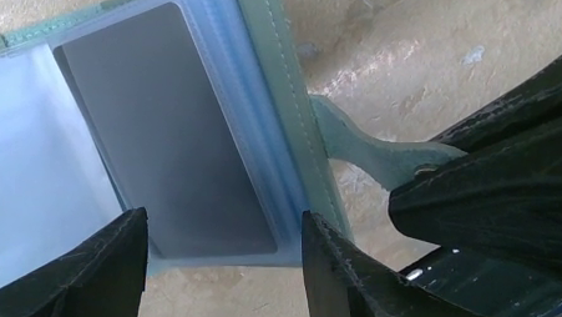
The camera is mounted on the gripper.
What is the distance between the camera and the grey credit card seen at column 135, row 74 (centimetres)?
14.9 centimetres
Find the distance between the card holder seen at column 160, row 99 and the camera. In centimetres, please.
14.9 centimetres
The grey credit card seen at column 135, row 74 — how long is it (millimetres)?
84 millimetres
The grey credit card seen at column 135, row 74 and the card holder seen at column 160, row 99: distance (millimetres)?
11 millimetres
